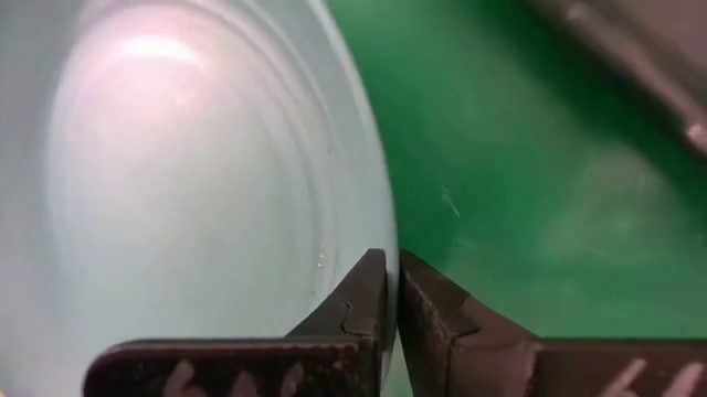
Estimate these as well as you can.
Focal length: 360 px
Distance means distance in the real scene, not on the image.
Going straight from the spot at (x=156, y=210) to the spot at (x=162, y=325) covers 0.049 m.
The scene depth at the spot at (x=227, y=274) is 0.140 m.
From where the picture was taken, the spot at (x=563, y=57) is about 0.121 m away.
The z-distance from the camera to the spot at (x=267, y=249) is 0.135 m.
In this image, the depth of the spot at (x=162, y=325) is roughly 0.149 m.
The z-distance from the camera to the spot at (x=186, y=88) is 0.134 m.
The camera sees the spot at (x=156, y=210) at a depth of 0.143 m.
